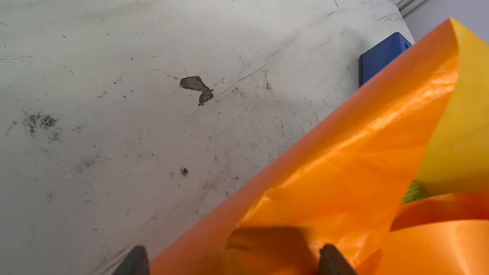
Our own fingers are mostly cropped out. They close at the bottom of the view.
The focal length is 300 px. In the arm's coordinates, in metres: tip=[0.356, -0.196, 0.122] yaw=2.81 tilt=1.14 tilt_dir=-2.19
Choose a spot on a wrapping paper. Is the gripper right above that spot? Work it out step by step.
Wrapping paper: pixel (463, 259)
Spot straight below the gripper: (235, 264)
Error right in the image ≈ 0.078 m
Error up in the image ≈ 0.003 m
Image right, in the arm's axes = (cos(yaw), sin(yaw)) = (cos(2.81), sin(2.81)) = (-0.946, 0.326)
Image up, in the arm's axes = (-sin(yaw), cos(yaw)) = (-0.326, -0.946)
Move = error right × image right + error up × image up = 0.078 × (-0.946, 0.326) + 0.003 × (-0.326, -0.946) = (-0.075, 0.023) m
Goal = tip + move = (0.356, -0.196) + (-0.075, 0.023) = (0.281, -0.173) m
Length of the move = √((-0.075)² + 0.023²) = 0.078 m
Lined up (within 0.02 m)? 0.078 ≥ 0.02, so no
